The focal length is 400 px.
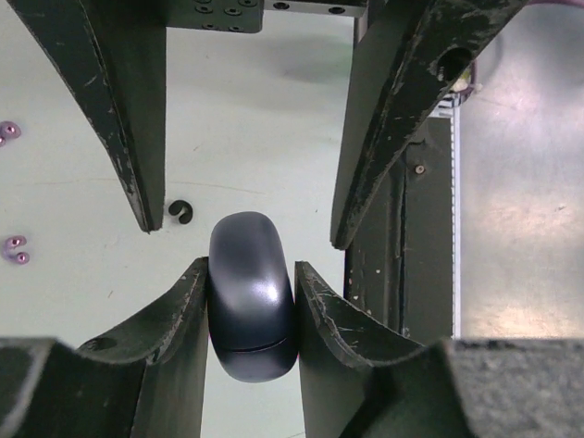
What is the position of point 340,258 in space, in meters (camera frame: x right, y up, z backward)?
(0.052, -0.044, -0.442)

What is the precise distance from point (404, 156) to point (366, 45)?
35.9 cm

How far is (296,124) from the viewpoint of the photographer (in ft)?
1.506

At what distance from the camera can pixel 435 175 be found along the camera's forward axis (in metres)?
0.475

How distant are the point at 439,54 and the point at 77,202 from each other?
39.8 cm

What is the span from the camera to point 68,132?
407 mm

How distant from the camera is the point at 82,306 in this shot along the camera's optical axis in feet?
1.251

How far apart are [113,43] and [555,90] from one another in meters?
0.589

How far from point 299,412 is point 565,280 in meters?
0.346

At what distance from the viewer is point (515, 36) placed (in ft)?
1.759

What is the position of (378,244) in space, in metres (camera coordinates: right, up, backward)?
(0.095, -0.028, -0.450)

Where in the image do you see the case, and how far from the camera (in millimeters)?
(250,303), 117 millimeters

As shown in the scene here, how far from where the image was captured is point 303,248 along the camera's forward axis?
43.6 centimetres

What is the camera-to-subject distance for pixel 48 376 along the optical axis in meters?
0.037

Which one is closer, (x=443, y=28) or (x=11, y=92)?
(x=443, y=28)

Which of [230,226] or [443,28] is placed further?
[230,226]

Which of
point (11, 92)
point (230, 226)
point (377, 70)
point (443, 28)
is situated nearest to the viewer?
point (443, 28)

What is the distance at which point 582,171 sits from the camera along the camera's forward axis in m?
0.518
